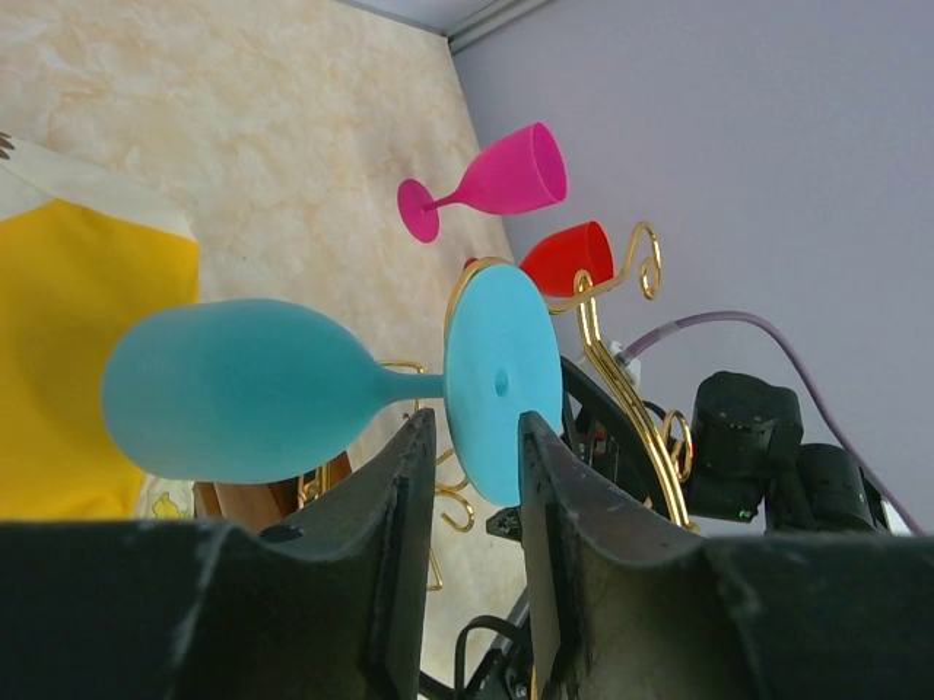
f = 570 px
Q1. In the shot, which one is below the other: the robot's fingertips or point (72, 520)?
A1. point (72, 520)

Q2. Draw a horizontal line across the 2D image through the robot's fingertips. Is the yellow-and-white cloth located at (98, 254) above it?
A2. yes

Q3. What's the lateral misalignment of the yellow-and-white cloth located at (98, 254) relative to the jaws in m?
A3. 0.188 to the left

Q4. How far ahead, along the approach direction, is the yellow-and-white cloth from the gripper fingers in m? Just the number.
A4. 0.133

